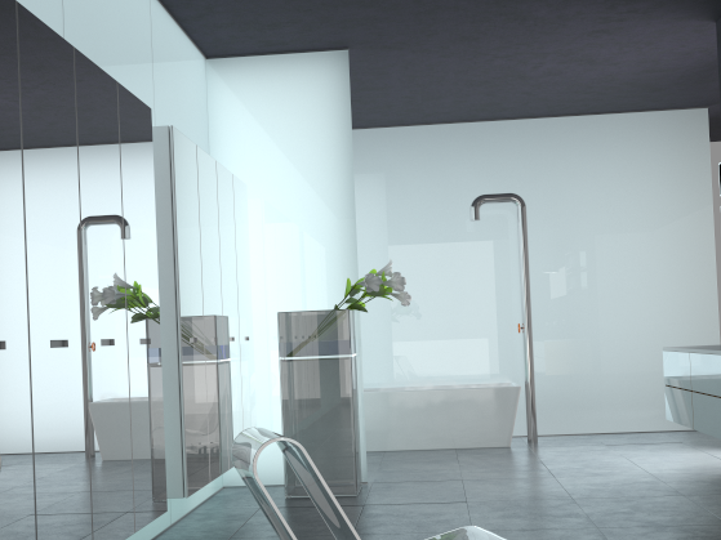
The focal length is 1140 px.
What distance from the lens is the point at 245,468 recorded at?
4.77m

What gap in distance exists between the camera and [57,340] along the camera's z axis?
4542 millimetres

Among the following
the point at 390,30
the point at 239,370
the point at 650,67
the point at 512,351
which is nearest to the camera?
the point at 239,370

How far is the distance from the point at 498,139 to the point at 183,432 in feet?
26.1

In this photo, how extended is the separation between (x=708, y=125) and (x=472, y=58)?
4240 millimetres

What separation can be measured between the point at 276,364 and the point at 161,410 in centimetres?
378

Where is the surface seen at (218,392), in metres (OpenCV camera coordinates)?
(-0.98, 0.84, 7.81)

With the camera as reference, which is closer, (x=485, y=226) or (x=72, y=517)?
(x=72, y=517)

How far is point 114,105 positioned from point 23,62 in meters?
1.24

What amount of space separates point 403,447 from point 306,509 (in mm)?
4101

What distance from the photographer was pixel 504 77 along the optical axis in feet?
37.9

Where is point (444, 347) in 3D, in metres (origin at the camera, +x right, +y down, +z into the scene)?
(1.00, 0.93, 13.66)

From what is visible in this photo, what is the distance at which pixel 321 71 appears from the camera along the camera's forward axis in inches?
395

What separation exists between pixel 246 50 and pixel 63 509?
6205 millimetres

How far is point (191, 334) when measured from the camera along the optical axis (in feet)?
23.0

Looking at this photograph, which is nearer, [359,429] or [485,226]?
[359,429]

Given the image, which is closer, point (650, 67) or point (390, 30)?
point (390, 30)

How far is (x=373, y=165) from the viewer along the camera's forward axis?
1383 centimetres

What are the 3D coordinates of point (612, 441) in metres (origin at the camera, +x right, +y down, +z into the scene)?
(2.75, 1.88, 12.57)

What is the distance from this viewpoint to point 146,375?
19.2ft

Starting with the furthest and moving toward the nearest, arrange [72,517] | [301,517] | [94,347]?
[301,517] → [94,347] → [72,517]

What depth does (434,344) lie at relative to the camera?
13.7 metres

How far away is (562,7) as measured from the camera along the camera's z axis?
913cm
